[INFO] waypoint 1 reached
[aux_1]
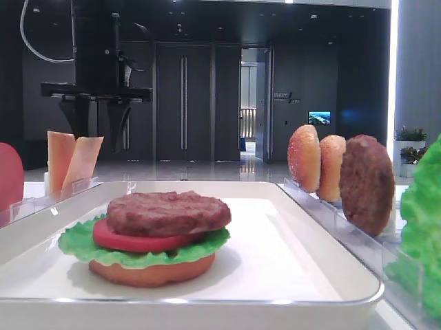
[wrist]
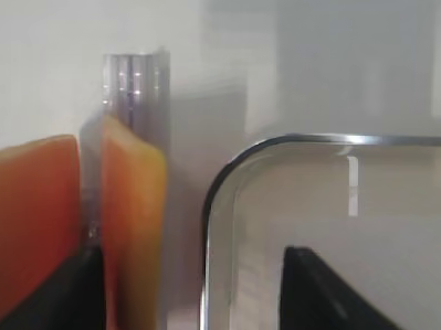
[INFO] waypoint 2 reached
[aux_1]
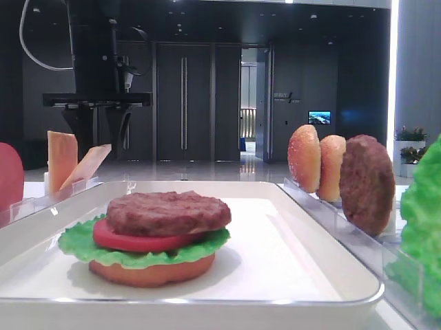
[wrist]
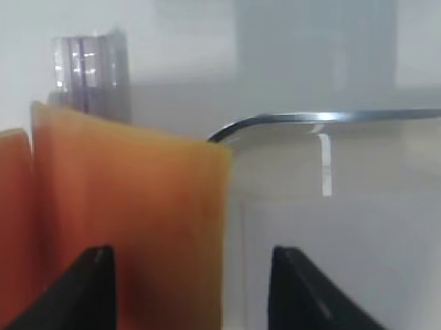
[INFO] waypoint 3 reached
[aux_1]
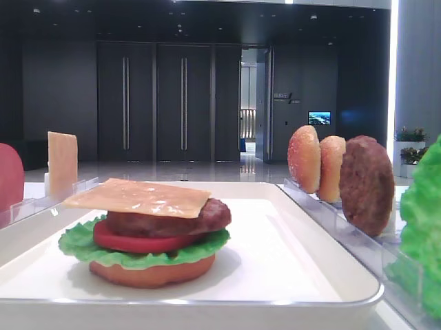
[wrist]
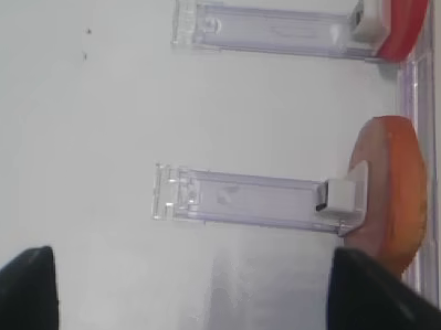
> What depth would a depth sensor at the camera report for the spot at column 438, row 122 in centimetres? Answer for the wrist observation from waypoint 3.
Around 38.7 cm
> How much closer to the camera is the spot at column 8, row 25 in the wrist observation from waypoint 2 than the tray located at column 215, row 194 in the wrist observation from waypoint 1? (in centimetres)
2.8 cm
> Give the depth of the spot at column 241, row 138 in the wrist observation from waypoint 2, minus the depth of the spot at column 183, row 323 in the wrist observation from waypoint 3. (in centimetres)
-17.2 cm
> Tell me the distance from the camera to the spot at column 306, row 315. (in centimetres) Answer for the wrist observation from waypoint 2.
Around 9.1 cm
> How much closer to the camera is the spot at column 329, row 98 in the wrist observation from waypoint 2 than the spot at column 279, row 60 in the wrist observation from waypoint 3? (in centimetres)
21.8 cm
